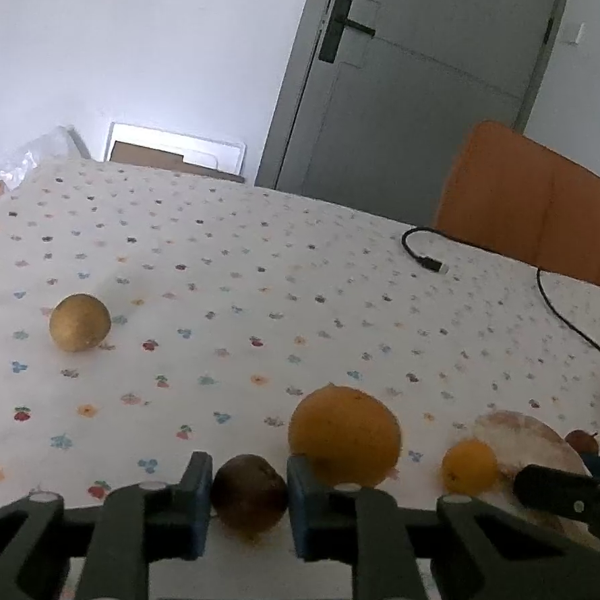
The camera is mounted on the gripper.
**After turning the image 90 degrees counterclockwise, is the yellow-brown fruit seen at (349, 436) above or below the dark brown fruit seen at (248, 493)?**
above

**Counting the yellow-brown fruit seen at (349, 436) and the dark brown fruit seen at (248, 493), how many lie further right in the image than the dark brown fruit seen at (248, 493): none or one?**
one

